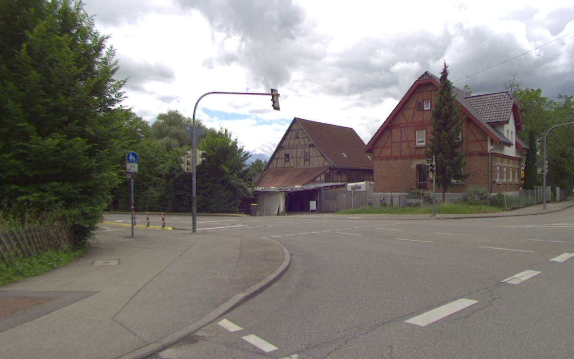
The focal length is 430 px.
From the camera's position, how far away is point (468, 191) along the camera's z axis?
29.0 metres

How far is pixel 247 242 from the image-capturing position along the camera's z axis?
12.2m

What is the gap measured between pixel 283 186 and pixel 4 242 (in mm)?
36803

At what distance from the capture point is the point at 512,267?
7.93 metres

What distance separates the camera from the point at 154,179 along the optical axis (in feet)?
155

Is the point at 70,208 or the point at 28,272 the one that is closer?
the point at 28,272

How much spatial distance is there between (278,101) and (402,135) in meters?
18.4

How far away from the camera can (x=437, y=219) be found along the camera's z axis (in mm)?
22685

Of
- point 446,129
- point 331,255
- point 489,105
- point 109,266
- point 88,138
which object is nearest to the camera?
point 109,266

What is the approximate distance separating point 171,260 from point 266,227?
1010 centimetres

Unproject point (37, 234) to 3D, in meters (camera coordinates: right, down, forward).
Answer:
(-4.86, 1.04, 8.36)

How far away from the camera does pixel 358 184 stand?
44.0 m

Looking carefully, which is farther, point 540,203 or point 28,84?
point 540,203

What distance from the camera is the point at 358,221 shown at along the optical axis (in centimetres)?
2169

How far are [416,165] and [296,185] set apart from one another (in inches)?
570

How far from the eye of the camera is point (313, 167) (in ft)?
168

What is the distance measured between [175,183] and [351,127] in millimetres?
29269

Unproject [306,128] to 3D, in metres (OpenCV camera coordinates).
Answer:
(2.40, -6.05, 52.57)

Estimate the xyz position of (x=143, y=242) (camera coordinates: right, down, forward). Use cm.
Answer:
(-447, 188, 1334)

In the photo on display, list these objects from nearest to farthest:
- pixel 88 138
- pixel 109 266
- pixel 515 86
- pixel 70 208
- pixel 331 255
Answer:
pixel 109 266, pixel 331 255, pixel 70 208, pixel 88 138, pixel 515 86

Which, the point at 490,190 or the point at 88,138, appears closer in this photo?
the point at 88,138

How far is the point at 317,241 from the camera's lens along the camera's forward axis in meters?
13.0

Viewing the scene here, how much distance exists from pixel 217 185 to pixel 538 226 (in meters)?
26.7
